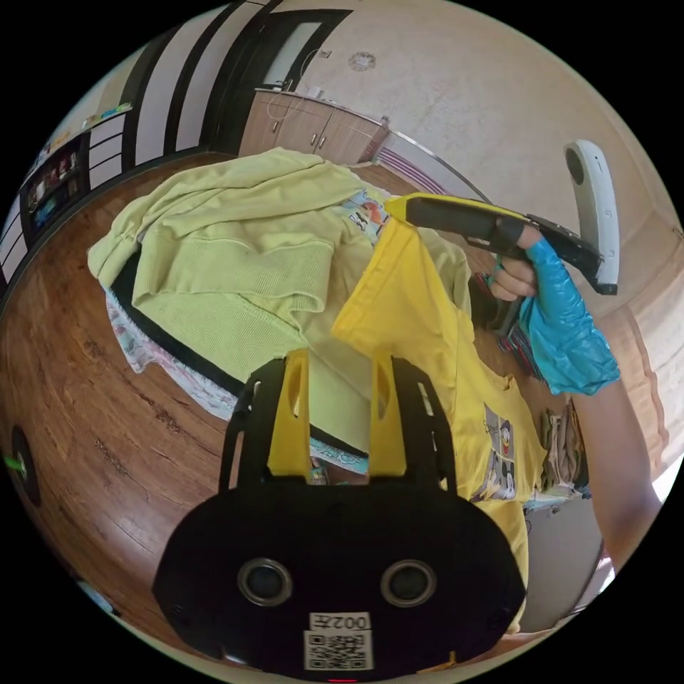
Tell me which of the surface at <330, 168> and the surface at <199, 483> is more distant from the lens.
The surface at <199, 483>
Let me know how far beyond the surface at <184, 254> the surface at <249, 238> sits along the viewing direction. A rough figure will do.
Approx. 4cm
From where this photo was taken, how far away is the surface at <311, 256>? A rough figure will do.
Approx. 22cm
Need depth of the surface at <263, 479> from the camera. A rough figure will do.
Approx. 6cm
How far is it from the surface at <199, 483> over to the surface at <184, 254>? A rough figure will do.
Approx. 82cm
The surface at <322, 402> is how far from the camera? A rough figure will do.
Approx. 24cm
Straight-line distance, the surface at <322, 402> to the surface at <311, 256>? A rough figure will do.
Approx. 17cm
